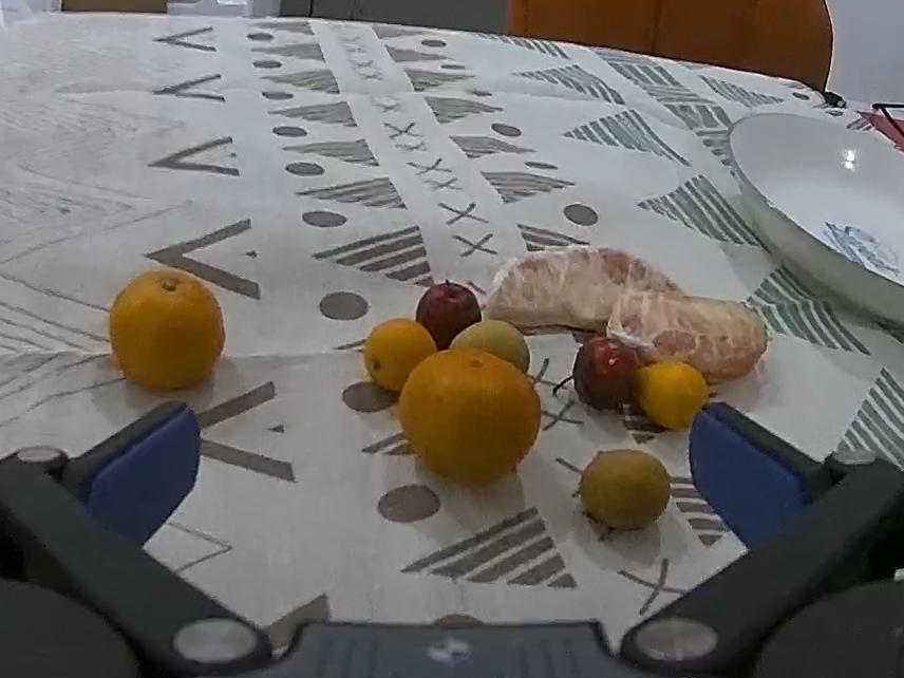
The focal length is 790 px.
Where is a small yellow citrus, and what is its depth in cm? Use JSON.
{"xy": [670, 388], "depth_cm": 26.6}
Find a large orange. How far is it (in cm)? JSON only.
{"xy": [465, 407], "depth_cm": 22.4}
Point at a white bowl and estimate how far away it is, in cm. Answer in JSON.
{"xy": [846, 207], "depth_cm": 45.0}
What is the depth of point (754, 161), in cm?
43.3
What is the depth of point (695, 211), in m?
0.415
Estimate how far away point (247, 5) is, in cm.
168.1
